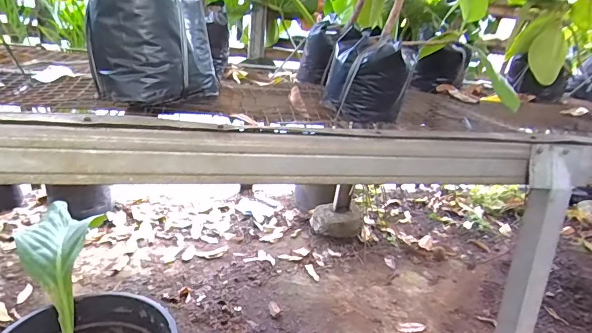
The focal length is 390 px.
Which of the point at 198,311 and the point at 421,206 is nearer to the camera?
the point at 198,311

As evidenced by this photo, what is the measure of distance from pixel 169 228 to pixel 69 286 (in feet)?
2.606

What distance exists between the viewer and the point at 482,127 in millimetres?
837

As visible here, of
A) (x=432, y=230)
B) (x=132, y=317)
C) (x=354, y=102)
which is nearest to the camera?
(x=354, y=102)

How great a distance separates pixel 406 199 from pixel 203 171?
1819 millimetres

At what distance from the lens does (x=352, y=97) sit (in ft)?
2.380

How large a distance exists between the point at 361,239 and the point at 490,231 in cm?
74.0

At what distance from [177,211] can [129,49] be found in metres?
1.322

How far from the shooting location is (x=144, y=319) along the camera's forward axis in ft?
2.868

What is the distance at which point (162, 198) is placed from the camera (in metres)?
1.882

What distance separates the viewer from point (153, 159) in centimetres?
52.0

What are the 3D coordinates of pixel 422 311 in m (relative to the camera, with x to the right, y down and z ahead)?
(0.429, 0.494, 1.327)

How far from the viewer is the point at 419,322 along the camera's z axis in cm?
126.9

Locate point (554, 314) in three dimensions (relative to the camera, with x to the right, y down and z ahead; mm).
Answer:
(913, 522, 1382)

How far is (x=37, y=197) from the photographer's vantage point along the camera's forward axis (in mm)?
1723

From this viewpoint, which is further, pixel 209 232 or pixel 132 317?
pixel 209 232

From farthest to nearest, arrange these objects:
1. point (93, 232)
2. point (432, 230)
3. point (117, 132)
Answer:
point (432, 230), point (93, 232), point (117, 132)

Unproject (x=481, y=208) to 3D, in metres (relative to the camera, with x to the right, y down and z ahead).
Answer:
(1.026, 0.232, 2.166)

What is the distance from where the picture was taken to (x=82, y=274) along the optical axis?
130.4 centimetres

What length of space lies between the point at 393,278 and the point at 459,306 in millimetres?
242

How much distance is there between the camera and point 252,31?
1.719 m

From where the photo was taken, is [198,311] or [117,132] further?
[198,311]

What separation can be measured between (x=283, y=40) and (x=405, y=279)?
116.3 centimetres
